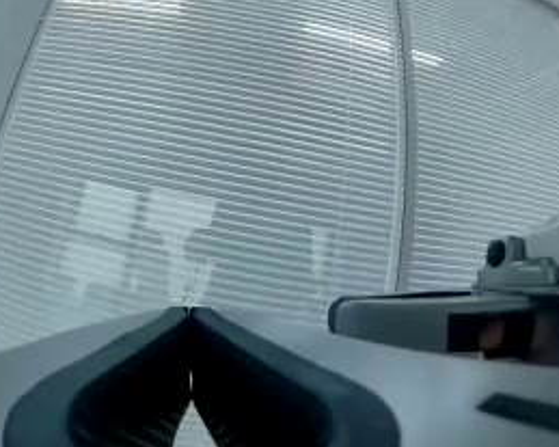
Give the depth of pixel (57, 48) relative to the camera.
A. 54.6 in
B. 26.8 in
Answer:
B. 26.8 in
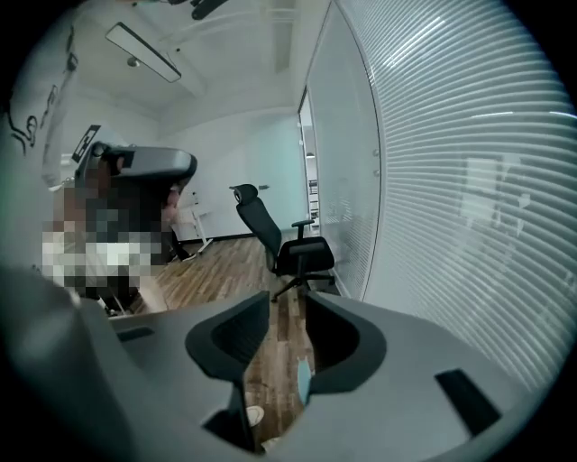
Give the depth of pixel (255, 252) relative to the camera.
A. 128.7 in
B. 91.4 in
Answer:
B. 91.4 in
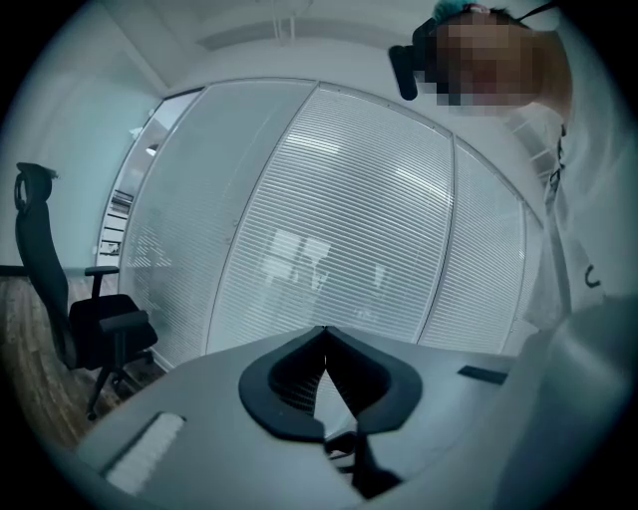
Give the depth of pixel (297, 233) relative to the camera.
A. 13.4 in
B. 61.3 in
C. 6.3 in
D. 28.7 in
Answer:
D. 28.7 in
